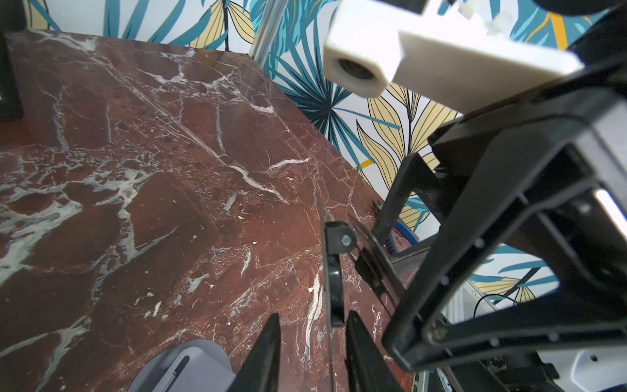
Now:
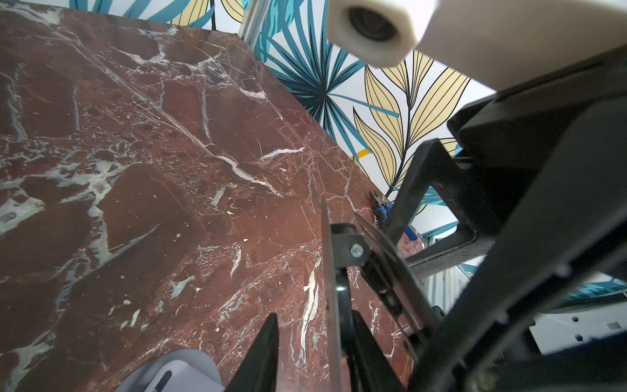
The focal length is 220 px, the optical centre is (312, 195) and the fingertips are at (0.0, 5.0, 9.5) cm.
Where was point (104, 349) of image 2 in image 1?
[131, 335]
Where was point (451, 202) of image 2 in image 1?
[430, 205]
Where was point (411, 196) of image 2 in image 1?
[396, 201]
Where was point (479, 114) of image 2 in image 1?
[447, 133]
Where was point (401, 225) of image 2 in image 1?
[388, 225]
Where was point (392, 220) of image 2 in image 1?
[380, 221]
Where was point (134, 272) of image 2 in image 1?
[156, 268]
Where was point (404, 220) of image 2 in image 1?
[391, 221]
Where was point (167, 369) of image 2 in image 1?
[185, 354]
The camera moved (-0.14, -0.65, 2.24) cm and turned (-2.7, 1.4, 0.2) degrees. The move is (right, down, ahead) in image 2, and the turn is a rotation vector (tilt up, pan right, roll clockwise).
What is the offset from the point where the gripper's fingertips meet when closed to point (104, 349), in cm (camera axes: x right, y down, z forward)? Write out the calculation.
In image 1: (131, 335)
Lens distortion: small
Corrected for the turn = (131, 335) rotated by (2.7, -1.4, -0.2) degrees = (128, 324)
Parallax in y = 324 - 349 = -25 px
Pixels from centre = 324 - 195 = 129 px
Depth = (focal length * move down - pixels from centre * move ahead) / parallax = (220 * (-0.65) - 129 * 2.24) / (-25) = (-143 - 288.96) / (-25) = -431.96 / (-25) = 17.3 cm
Right of the camera ~ -16.5 cm
Down from the camera ~ 11.4 cm
From the fingertips = (right, down, depth) - fingertips = (-16.5, 11.4, 17.3) - (0.0, 5.0, 9.5) = (-16.5, 6.4, 7.8) cm
Is that point where the fingertips would close? no
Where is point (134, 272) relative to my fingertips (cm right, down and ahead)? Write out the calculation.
In image 1: (156, 268)
Lens distortion: small
Corrected for the turn = (156, 268) rotated by (2.7, -1.4, -0.2) degrees = (150, 258)
Parallax in x = 150 - 134 = 16 px
Pixels from centre = 150 - 312 = -162 px
Depth = (focal length * move right - pixels from centre * move ahead) / parallax = (220 * (-0.14) - (-162) * 2.24) / 16 = (-30.8 - (-362.88)) / 16 = 332.08 / 16 = 20.8 cm
Right of the camera ~ -16.9 cm
Down from the camera ~ 6.9 cm
From the fingertips = (right, down, depth) - fingertips = (-16.9, 6.9, 20.8) - (0.0, 5.0, 9.5) = (-16.9, 1.9, 11.3) cm
Is that point where the fingertips would close? no
